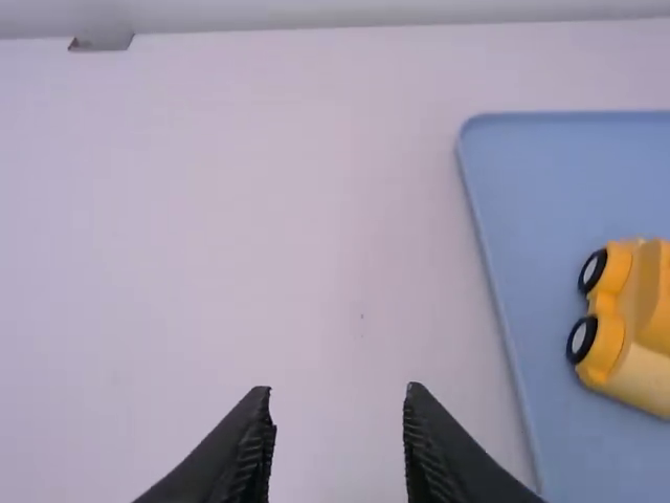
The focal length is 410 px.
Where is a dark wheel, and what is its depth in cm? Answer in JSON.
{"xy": [582, 334], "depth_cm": 22.5}
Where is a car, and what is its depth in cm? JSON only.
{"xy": [618, 350], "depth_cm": 20.1}
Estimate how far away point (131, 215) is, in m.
0.302
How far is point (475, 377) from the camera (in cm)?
23.0
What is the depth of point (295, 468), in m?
0.206
